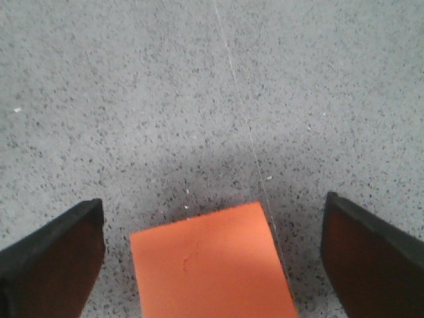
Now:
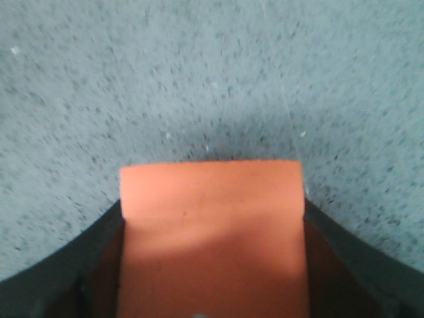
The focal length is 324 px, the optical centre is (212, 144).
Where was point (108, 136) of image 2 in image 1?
[100, 183]
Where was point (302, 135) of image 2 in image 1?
[269, 178]
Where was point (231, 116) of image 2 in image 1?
[208, 164]
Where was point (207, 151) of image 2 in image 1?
[187, 193]
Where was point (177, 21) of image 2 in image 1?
[161, 84]
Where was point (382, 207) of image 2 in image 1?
hidden
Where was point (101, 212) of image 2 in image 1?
hidden
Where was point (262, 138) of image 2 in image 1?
[234, 182]
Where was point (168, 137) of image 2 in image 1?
[153, 182]
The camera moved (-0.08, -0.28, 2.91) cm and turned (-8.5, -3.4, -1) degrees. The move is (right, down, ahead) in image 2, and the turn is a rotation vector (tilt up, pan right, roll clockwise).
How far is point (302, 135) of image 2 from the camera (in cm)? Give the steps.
Match in image 1: (269, 178)
Lens distortion: small
Without the rotation = (269, 178) rotated by (8.5, 3.4, 1) degrees = (289, 131)
Shift in x = 289 - 302 = -13 px
Pixels from centre = 289 - 212 = 77 px
Depth = (focal length * move right - pixels from centre * move ahead) / shift = (324 * (-0.08) - 77 * 2.91) / (-13) = (-25.92 - 224.07) / (-13) = -249.99 / (-13) = 19.2 cm
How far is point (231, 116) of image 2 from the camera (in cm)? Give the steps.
Match in image 1: (208, 164)
Lens distortion: small
Without the rotation = (208, 164) rotated by (8.5, 3.4, 1) degrees = (227, 116)
Shift in x = 227 - 231 = -4 px, too small to triangulate
Estimated depth: about 18.9 cm
